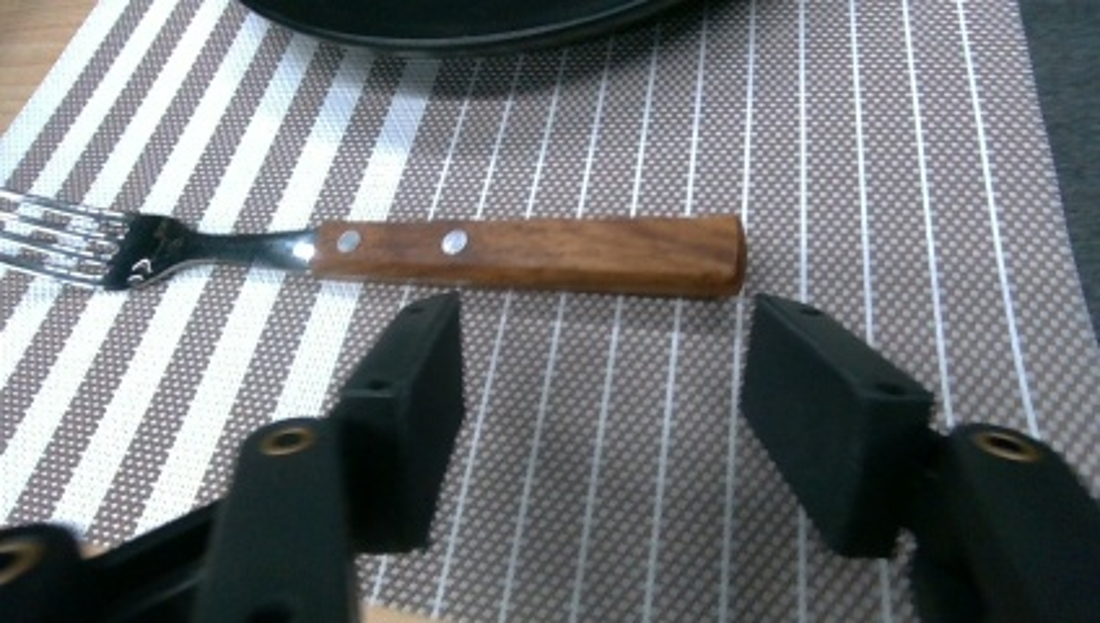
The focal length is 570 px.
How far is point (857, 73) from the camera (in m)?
0.140
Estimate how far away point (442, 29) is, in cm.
14.2
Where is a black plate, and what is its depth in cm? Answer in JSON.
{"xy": [406, 27], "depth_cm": 14.8}
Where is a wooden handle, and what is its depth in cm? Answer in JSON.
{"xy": [623, 255], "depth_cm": 11.5}
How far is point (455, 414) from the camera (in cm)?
9.4
